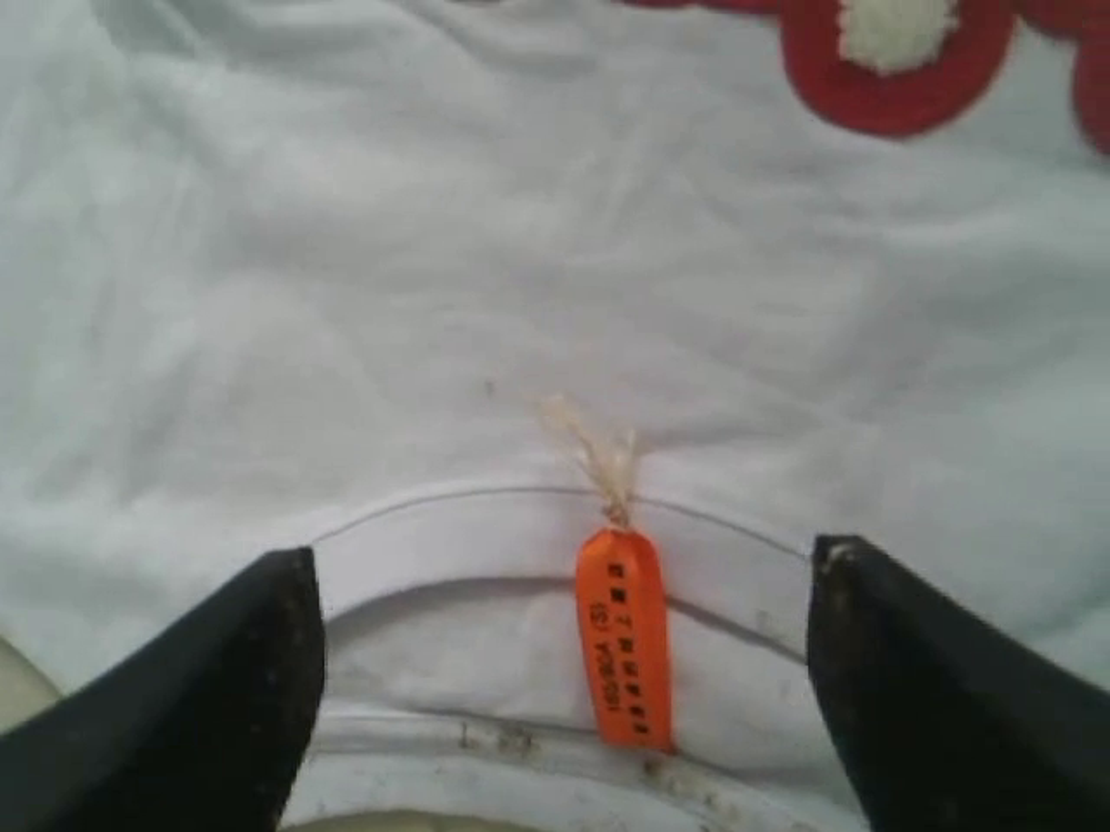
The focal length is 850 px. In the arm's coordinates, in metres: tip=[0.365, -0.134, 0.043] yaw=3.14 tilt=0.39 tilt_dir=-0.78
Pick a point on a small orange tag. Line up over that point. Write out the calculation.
Small orange tag: at (625, 638)
Where the gripper would land: (638, 510)
Error right in the image ≈ -0.001 m
Error up in the image ≈ -0.024 m
Image right, in the arm's axes = (cos(yaw), sin(yaw)) = (cos(3.14), sin(3.14)) = (-1.000, 0.002)
Image up, in the arm's axes = (-sin(yaw), cos(yaw)) = (-0.002, -1.000)
Move = error right * image right + error up * image up = -0.001 * (-1.000, 0.002) + (-0.024) * (-0.002, -1.000) = (0.001, 0.024) m
Goal = tip + move = (0.365, -0.134) + (0.001, 0.024) = (0.366, -0.110) m
Distance to move = sqrt(0.001^2 + 0.024^2) = 0.024 m
Lined up before the move (within 0.02 m)? 0.024 >= 0.02, so no
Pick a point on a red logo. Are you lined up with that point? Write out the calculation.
Red logo: at (895, 61)
Where the gripper would land: (638, 510)
Error right in the image ≈ 0.046 m
Error up in the image ≈ 0.086 m
Image right, in the arm's axes = (cos(yaw), sin(yaw)) = (cos(3.14), sin(3.14)) = (-1.000, 0.002)
Image up, in the arm's axes = (-sin(yaw), cos(yaw)) = (-0.002, -1.000)
Move = error right * image right + error up * image up = 0.046 * (-1.000, 0.002) + 0.086 * (-0.002, -1.000) = (-0.046, -0.086) m
Goal = tip + move = (0.365, -0.134) + (-0.046, -0.086) = (0.319, -0.220) m
Distance to move = sqrt((-0.046)^2 + (-0.086)^2) = 0.098 m
Lined up (within 0.02 m)? 0.098 >= 0.02, so no
